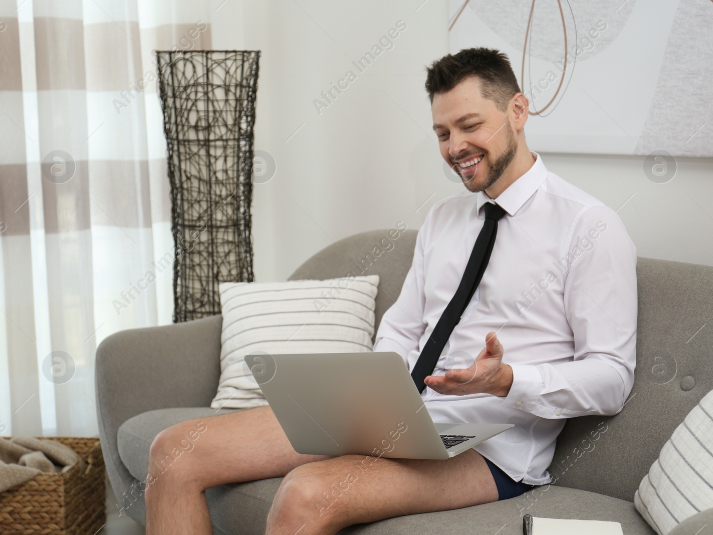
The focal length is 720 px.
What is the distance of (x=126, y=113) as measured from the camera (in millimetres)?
2815

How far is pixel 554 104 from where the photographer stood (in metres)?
1.94

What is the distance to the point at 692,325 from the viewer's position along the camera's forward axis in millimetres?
1421

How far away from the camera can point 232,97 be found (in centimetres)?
262

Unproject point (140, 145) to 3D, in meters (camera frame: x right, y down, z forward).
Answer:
(-0.85, -0.48, 2.85)

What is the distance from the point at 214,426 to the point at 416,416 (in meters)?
0.56

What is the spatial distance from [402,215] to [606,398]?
1276 mm

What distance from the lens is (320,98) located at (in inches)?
112

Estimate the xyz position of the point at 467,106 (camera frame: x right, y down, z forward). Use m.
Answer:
(0.25, -0.36, 1.59)

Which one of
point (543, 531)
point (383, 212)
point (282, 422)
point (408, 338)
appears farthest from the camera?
point (383, 212)

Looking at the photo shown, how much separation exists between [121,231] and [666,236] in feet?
6.63

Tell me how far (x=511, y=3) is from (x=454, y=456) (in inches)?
52.1

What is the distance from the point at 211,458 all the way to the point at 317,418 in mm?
323

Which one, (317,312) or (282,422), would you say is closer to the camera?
(282,422)

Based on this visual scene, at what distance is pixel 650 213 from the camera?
1.73 metres

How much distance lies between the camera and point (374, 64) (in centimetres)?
258

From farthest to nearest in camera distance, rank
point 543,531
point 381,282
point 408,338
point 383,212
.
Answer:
point 383,212, point 381,282, point 408,338, point 543,531

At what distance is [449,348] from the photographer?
1634 millimetres

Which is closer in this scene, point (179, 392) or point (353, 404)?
point (353, 404)

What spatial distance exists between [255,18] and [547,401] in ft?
7.66

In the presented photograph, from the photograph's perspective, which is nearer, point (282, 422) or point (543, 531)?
point (543, 531)

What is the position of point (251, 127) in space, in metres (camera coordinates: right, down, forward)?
(-0.38, -0.50, 2.59)

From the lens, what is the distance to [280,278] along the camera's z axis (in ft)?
10.4
